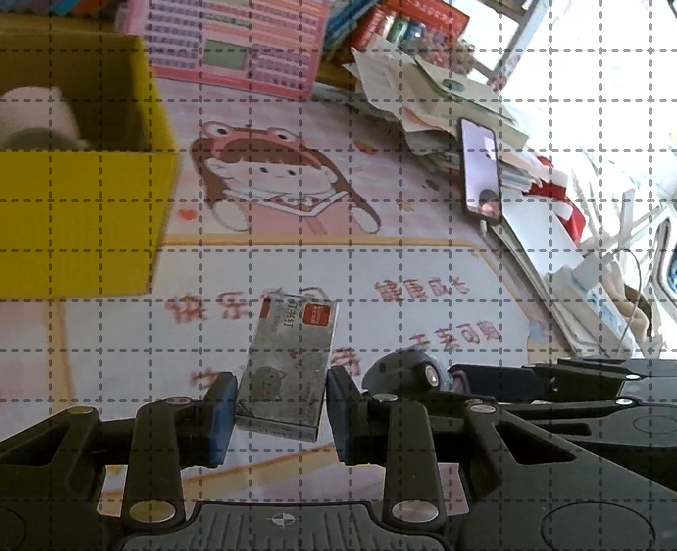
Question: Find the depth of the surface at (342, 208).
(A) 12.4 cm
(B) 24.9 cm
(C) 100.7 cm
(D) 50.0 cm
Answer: D

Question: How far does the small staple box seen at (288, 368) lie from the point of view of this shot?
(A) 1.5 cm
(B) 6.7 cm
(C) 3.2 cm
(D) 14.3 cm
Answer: D

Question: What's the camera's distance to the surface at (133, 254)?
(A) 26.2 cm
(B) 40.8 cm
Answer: A

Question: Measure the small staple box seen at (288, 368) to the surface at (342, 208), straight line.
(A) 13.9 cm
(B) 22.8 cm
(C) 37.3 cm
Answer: C

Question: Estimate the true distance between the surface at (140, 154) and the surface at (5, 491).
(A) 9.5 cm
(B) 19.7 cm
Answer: B

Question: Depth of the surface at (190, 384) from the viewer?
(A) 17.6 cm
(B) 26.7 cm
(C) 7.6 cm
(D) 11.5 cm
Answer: B

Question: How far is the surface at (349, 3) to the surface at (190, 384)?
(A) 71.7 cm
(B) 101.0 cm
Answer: A

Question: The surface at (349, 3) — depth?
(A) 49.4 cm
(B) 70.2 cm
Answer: B

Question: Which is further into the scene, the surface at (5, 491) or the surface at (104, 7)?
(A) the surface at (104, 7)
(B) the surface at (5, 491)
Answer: A

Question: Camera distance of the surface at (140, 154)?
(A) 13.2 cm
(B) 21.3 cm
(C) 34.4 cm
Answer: B

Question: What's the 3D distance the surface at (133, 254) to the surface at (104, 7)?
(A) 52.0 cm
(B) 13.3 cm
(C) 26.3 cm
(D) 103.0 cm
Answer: A

